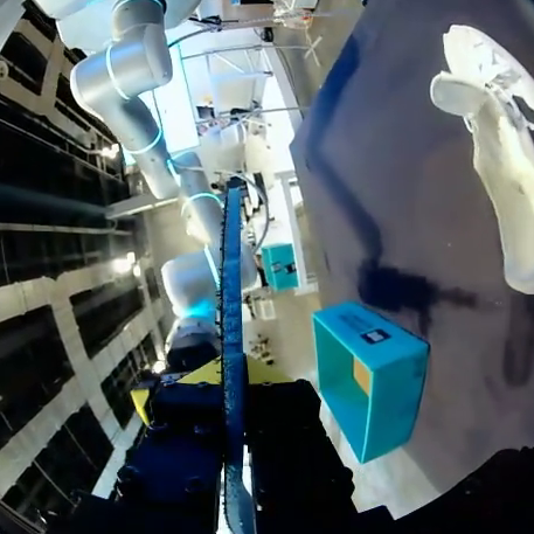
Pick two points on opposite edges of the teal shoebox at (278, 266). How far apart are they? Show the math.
True span ≈ 29.6 cm
Edge pixels: (275, 244), (283, 289)
Span in the image = √((283 - 275)² + (289 - 244)²) = 46 px
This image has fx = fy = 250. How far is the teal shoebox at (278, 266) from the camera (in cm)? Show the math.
Depth = focal length · true span / span in the image = 250 · 29.6 / 46 = 160.9 cm
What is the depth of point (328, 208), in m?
0.751
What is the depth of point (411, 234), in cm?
37.5
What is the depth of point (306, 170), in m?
0.865
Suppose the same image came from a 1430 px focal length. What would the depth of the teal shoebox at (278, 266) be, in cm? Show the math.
Depth = focal length · true span / span in the image = 1430 · 29.6 / 46 = 920.2 cm
